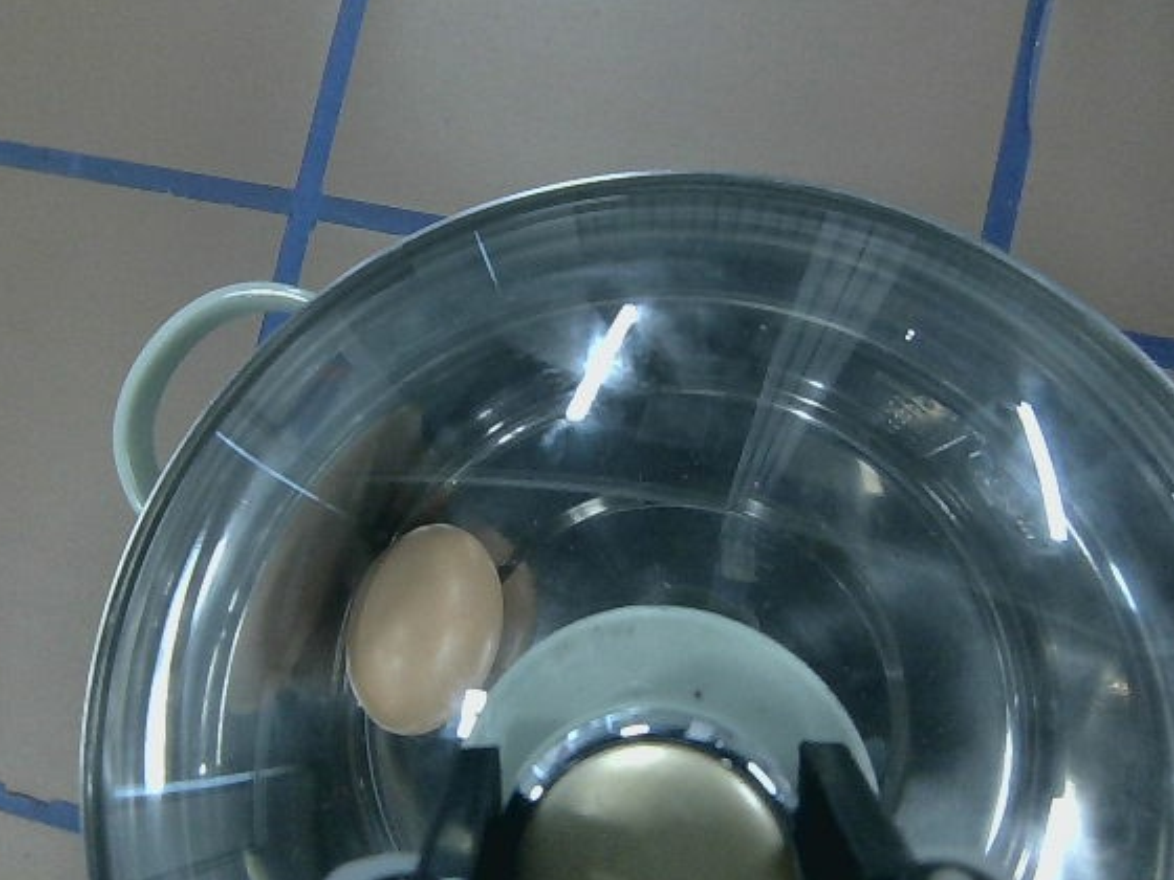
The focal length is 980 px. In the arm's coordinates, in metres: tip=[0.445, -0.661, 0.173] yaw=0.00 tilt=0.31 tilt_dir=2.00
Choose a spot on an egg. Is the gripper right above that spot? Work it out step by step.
Egg: pixel (428, 610)
Where the gripper would land: (646, 799)
Gap right in the image ≈ -0.065 m
Gap up in the image ≈ 0.032 m
Image right, in the arm's axes = (cos(yaw), sin(yaw)) = (cos(0.00), sin(0.00)) = (1.000, 0.000)
Image up, in the arm's axes = (-sin(yaw), cos(yaw)) = (0.000, 1.000)
Move = gap right × image right + gap up × image up = -0.065 × (1.000, 0.000) + 0.032 × (0.000, 1.000) = (-0.065, 0.032) m
Target = tip + move = (0.445, -0.661) + (-0.065, 0.032) = (0.380, -0.629) m
Distance to move = √((-0.065)² + 0.032²) = 0.072 m
Lined up (within 0.02 m)? 0.072 ≥ 0.02, so no
